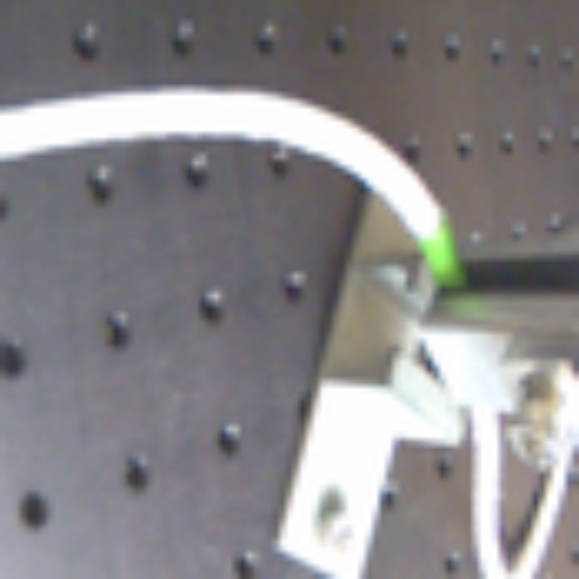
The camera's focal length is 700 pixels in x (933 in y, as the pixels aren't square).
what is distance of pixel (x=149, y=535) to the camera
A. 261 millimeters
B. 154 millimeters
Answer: B
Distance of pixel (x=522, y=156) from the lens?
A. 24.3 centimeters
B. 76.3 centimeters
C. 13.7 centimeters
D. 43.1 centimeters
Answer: A
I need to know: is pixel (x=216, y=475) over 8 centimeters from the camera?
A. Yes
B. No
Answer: A
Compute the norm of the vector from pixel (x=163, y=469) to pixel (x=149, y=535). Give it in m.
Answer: 0.012 meters
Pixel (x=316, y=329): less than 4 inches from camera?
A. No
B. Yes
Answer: A
